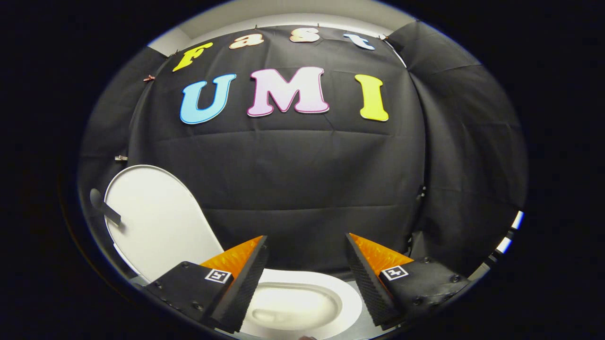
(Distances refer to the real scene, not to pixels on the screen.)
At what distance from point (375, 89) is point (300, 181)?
661 millimetres

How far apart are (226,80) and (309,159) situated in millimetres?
638

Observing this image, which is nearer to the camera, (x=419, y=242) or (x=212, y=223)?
(x=212, y=223)

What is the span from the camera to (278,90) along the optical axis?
59.1 cm

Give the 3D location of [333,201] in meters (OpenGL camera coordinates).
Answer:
(0.121, -0.127, -0.667)

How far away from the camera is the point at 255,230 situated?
0.642 metres

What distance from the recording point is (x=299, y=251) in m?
0.677

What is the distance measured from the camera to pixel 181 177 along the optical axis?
0.574m

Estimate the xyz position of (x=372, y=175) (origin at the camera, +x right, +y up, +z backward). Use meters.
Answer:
(0.306, 0.002, -0.672)

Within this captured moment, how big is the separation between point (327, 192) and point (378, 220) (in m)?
0.331

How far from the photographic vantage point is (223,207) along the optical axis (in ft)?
2.021

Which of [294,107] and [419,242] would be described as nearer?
[294,107]

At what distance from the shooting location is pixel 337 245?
0.695 metres

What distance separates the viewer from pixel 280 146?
0.624 meters

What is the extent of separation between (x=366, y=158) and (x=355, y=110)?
26.3 cm

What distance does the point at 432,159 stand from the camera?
2.099 ft

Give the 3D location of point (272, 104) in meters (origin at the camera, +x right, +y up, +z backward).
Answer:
(-0.147, 0.361, -0.602)

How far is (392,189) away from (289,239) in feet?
1.875

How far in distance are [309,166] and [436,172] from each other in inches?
27.17

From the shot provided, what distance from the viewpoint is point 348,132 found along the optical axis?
0.643m
